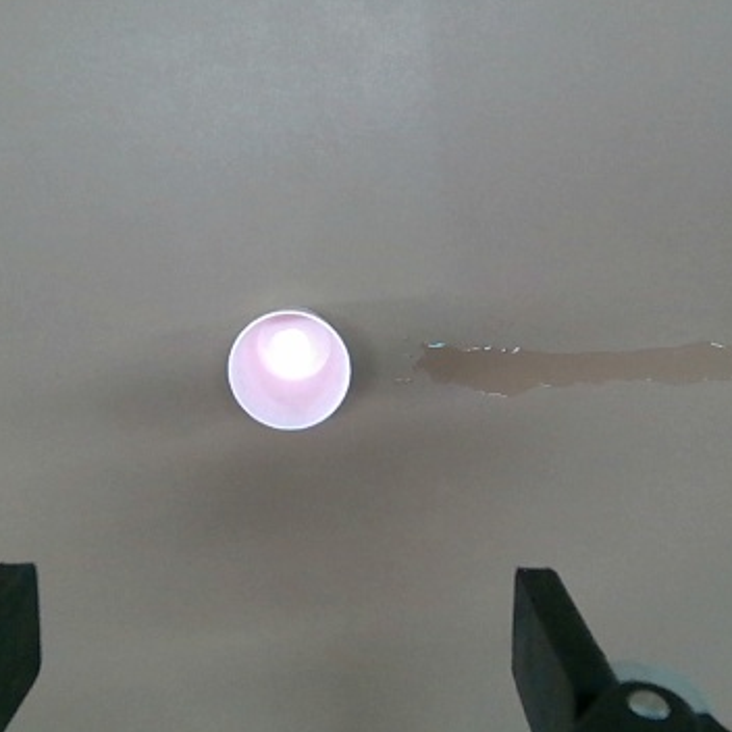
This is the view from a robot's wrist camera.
Give me the side offset to the thin brownish spill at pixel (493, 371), measured from the fingertips.
=> Probably 5.1 inches right.
gripper pushed 8.1 inches where it points... still short of the thin brownish spill?
=> yes
Do you know how far the fingertips are from the pink cup?
=> Roughly 16.4 inches.
